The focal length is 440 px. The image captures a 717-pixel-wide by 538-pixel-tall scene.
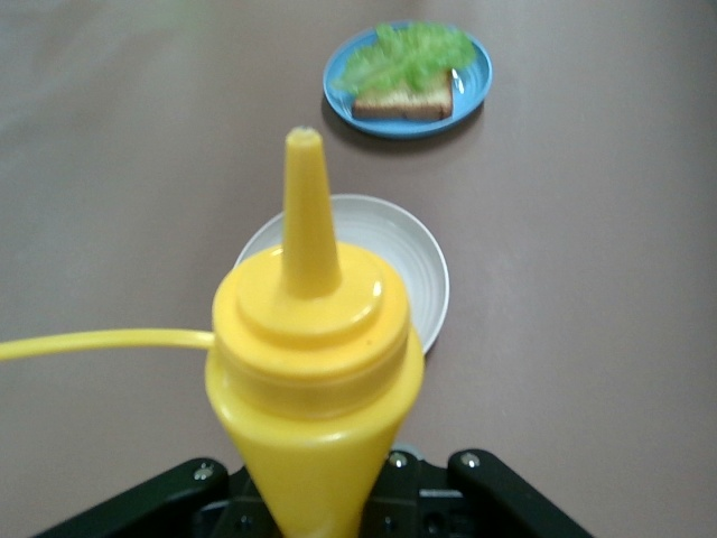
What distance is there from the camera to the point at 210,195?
488 millimetres

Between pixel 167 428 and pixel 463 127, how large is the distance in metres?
0.428

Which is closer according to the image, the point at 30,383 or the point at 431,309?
the point at 431,309

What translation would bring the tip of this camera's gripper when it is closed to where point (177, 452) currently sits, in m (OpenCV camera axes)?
(-0.140, 0.089, 0.190)

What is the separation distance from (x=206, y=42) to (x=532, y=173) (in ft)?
1.662

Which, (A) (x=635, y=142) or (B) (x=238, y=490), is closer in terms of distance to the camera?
(B) (x=238, y=490)

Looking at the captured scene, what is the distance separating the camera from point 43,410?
386 mm

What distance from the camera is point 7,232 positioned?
497 millimetres

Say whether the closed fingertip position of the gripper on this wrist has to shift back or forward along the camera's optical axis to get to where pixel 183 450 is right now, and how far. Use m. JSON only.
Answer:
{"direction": "forward", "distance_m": 0.190}

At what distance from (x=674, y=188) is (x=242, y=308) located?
485mm

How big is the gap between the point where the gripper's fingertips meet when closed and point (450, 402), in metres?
0.207

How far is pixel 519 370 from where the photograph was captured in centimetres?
35.4

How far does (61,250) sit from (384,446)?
0.516 meters

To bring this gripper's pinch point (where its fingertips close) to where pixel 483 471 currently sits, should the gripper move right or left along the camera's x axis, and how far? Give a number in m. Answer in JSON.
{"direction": "right", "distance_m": 0.041}

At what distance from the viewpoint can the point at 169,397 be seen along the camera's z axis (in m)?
0.378

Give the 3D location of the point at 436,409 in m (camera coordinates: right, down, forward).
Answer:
(0.060, 0.111, 0.347)

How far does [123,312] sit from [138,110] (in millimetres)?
304

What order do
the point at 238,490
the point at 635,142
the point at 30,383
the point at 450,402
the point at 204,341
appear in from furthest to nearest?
1. the point at 635,142
2. the point at 30,383
3. the point at 450,402
4. the point at 204,341
5. the point at 238,490

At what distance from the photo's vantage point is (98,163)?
53.6 cm

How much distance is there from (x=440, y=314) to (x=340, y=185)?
0.194 metres

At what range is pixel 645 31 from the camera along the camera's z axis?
537 mm

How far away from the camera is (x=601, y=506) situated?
30.1 cm

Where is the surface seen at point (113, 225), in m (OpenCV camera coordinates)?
(-0.277, -0.051, 0.482)

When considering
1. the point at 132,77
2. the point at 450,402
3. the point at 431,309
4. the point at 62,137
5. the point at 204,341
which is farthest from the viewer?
the point at 132,77

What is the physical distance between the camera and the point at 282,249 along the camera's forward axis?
75 mm

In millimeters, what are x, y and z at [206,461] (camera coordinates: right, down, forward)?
(-41, 51, 115)

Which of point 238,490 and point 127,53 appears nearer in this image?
point 238,490
